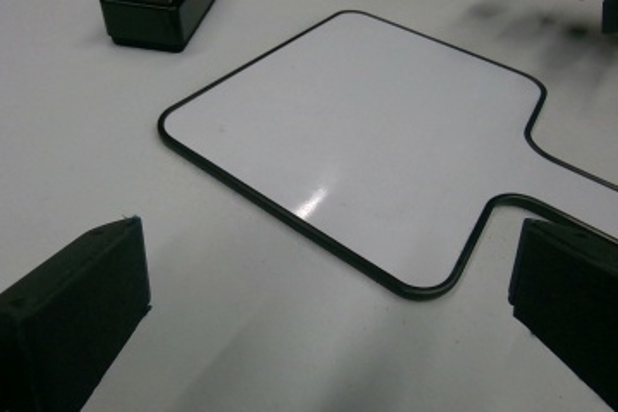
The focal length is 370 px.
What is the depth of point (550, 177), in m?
0.19
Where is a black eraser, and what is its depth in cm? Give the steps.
Position in the image: (155, 24)
Edge pixels: (105, 25), (198, 25)
Span in the image = 198 - 105 = 93 px
True span ≈ 5.8 cm
Depth = focal length · true span / span in the image = 370 · 5.8 / 93 = 23.1 cm
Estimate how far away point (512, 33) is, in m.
0.31
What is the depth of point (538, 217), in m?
0.17
